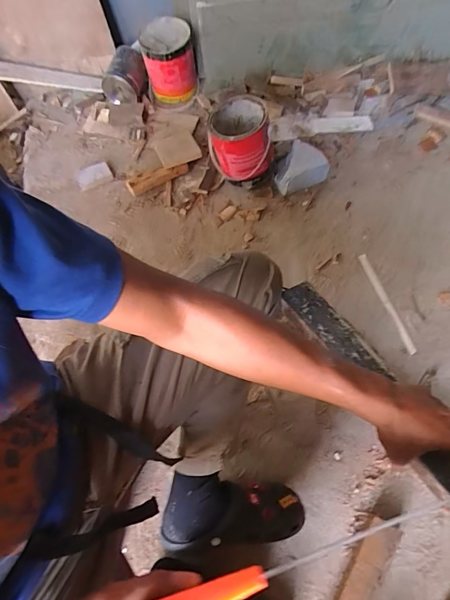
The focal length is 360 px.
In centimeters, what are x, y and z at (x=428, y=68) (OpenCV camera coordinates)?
(62.3, -69.5, 115.2)

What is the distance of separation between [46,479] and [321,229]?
85.2 centimetres

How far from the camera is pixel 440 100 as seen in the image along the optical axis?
1.13m

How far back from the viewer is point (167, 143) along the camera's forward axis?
43.77 inches

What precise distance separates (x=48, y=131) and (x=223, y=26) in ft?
2.04

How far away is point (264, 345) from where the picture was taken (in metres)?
0.36

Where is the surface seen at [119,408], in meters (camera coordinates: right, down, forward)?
(-0.133, 0.140, 0.456)

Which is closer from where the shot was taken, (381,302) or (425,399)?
(425,399)

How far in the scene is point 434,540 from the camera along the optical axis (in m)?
0.62

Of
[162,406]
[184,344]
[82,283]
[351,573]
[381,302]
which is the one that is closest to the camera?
[82,283]

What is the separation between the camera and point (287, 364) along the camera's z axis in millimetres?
361

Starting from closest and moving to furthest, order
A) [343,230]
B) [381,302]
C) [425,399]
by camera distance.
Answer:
[425,399], [381,302], [343,230]

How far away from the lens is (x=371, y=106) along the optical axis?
115.0 centimetres

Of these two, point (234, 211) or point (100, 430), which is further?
point (234, 211)

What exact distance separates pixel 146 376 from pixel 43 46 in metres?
1.16

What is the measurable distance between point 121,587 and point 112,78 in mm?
1290

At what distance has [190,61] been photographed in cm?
116.7

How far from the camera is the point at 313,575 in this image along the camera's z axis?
2.012 feet

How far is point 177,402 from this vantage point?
49.9cm

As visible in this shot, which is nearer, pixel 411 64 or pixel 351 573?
pixel 351 573

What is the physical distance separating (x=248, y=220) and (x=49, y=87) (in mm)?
792

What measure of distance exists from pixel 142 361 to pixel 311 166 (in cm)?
73.5

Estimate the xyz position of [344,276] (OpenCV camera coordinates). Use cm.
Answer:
(29.9, -5.3, 90.0)
